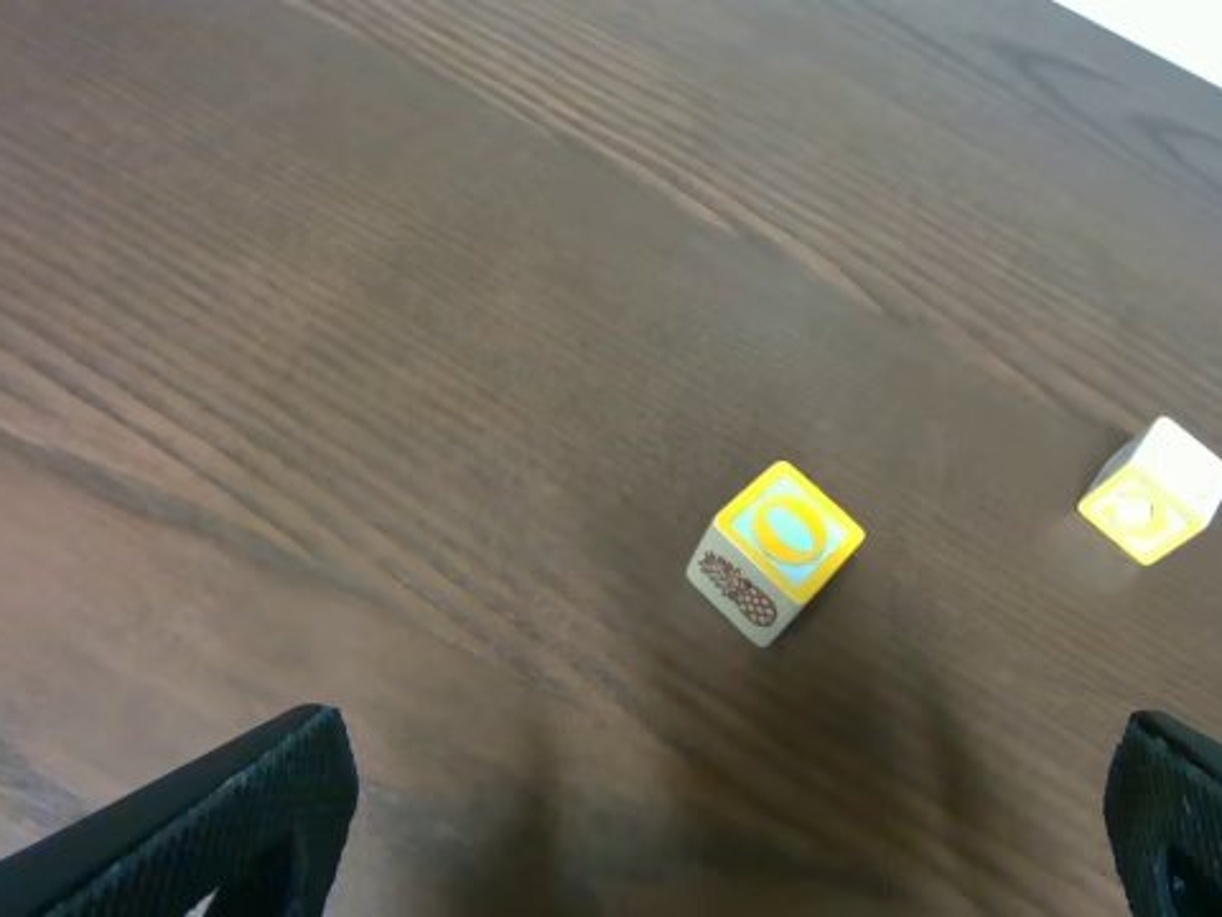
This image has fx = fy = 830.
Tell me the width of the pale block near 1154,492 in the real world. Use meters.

0.033 meters

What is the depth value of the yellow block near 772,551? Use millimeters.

196 millimeters

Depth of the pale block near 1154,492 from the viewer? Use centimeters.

25.1 centimeters

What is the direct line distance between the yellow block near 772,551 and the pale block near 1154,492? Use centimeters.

13.3 centimeters

